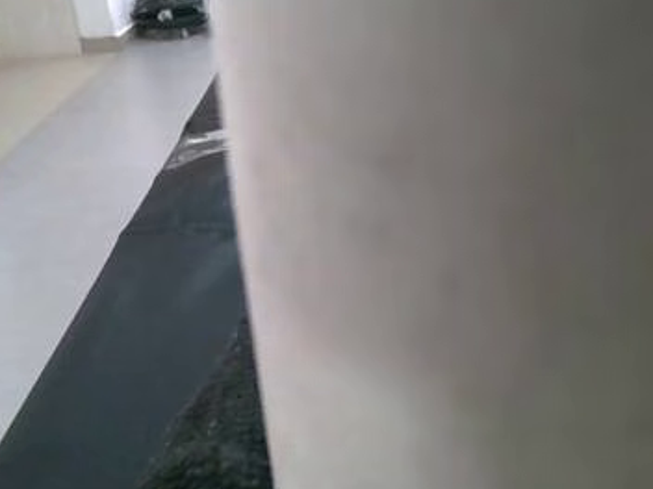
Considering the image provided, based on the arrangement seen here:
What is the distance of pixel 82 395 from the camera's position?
29.9cm

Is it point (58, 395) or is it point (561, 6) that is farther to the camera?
point (58, 395)

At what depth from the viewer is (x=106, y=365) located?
1.027 ft

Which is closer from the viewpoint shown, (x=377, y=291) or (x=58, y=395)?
(x=377, y=291)

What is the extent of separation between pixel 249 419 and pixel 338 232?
30 mm

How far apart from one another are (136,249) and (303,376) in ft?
1.122

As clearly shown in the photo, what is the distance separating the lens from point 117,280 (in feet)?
1.203

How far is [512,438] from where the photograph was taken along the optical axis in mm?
55

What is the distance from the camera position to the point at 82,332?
33.4 centimetres

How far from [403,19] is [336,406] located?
0.031m

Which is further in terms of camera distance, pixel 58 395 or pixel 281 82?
pixel 58 395

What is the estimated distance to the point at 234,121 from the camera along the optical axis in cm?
5.9

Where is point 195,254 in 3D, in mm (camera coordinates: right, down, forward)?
(-63, 5, 384)

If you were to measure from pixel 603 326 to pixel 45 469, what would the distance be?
0.256 metres

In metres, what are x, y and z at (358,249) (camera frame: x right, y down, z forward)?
(0.002, 0.000, 0.053)

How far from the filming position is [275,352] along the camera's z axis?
0.065m

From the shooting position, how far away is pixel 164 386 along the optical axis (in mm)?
301

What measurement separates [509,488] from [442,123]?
0.094 feet

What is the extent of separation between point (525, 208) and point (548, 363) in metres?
0.012

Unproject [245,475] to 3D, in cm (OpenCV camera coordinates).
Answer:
(-0.7, 2.2, 7.5)

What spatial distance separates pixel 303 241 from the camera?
0.056 metres
